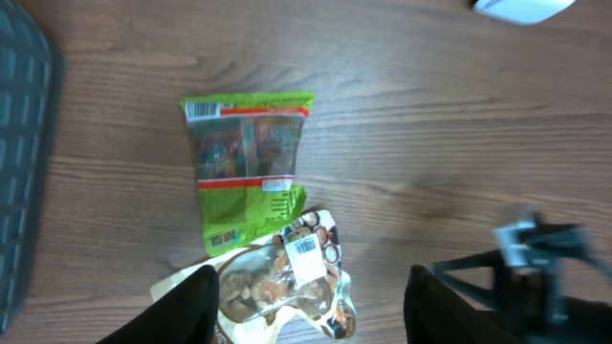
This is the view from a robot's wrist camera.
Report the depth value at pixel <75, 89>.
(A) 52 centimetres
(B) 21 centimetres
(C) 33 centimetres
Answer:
C
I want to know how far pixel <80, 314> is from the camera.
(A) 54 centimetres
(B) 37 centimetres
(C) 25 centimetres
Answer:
B
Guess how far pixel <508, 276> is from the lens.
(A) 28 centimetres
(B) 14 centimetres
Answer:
A
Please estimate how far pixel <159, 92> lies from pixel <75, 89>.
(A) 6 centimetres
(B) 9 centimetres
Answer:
B
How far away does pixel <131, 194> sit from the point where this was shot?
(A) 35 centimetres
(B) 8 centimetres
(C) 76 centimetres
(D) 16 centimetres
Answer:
A
